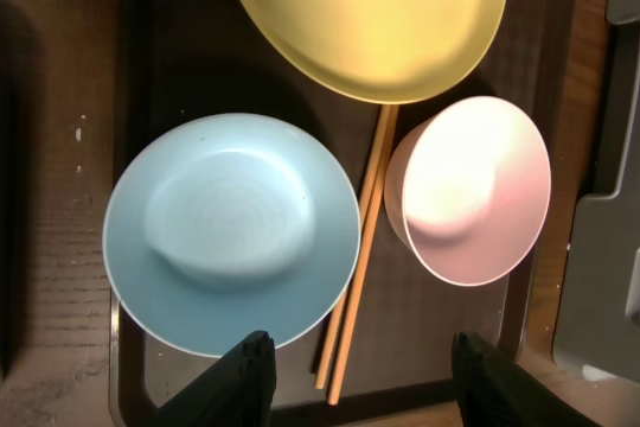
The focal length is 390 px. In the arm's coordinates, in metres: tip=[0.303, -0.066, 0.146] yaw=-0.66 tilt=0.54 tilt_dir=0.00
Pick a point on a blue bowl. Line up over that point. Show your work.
Blue bowl: pixel (232, 230)
Going straight down, the gripper lands at: (250, 239)
Gap right in the picture ≈ -0.010 m
Gap up in the picture ≈ 0.006 m
Picture right, in the arm's axes = (cos(yaw), sin(yaw)) = (cos(-0.66), sin(-0.66)) = (0.790, -0.613)
Picture up, in the arm's axes = (-sin(yaw), cos(yaw)) = (0.613, 0.790)
Move = gap right × picture right + gap up × picture up = -0.010 × (0.790, -0.613) + 0.006 × (0.613, 0.790) = (-0.004, 0.011) m
Goal = tip + move = (0.303, -0.066) + (-0.004, 0.011) = (0.299, -0.055) m
Length of the move = √((-0.004)² + 0.011²) = 0.012 m
Lined up to begin with (within 0.02 m)? 0.012 < 0.02, so yes
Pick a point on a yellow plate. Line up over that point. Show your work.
Yellow plate: pixel (388, 51)
Going straight down, the gripper lands at: (250, 239)
Gap right in the picture ≈ 0.086 m
Gap up in the picture ≈ 0.116 m
Picture right, in the arm's axes = (cos(yaw), sin(yaw)) = (cos(-0.66), sin(-0.66)) = (0.790, -0.613)
Picture up, in the arm's axes = (-sin(yaw), cos(yaw)) = (0.613, 0.790)
Move = gap right × picture right + gap up × picture up = 0.086 × (0.790, -0.613) + 0.116 × (0.613, 0.790) = (0.139, 0.039) m
Goal = tip + move = (0.303, -0.066) + (0.139, 0.039) = (0.442, -0.027) m
Length of the move = √(0.139² + 0.039²) = 0.144 m
Lined up to begin with (within 0.02 m)? 0.144 ≥ 0.02, so no
